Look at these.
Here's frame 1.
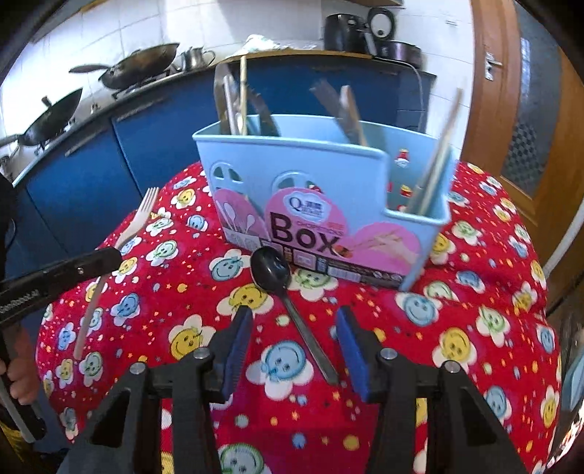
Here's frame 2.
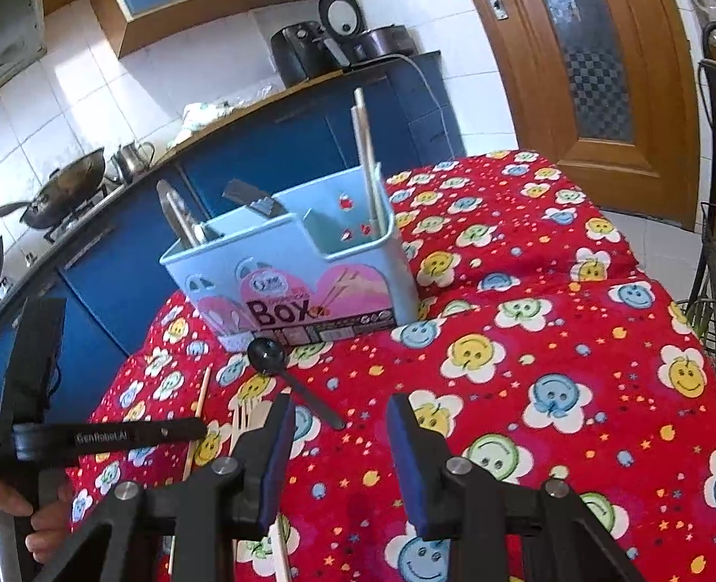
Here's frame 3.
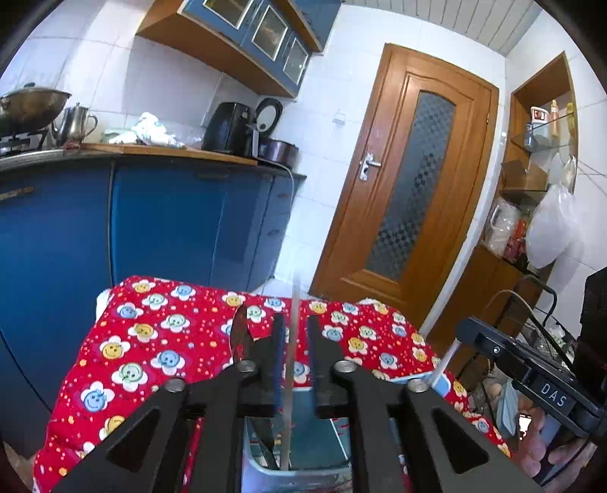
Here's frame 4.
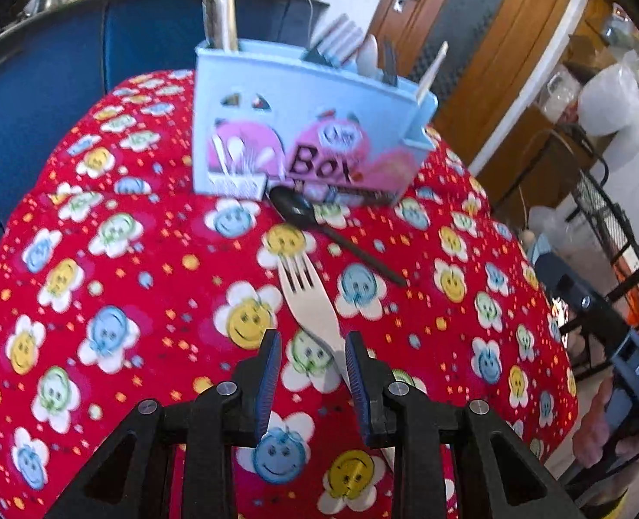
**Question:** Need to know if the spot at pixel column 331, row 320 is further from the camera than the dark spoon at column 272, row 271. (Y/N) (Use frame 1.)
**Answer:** N

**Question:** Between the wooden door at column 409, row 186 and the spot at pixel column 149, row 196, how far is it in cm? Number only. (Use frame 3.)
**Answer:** 134.5

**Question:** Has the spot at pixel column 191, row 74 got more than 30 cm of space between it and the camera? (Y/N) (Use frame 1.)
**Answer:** Y

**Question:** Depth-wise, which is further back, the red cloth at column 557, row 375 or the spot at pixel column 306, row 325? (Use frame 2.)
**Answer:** spot at pixel column 306, row 325

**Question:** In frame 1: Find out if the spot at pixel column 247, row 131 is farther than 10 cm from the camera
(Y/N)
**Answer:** Y

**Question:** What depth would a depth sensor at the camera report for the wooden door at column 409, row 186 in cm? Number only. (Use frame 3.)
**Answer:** 127.3

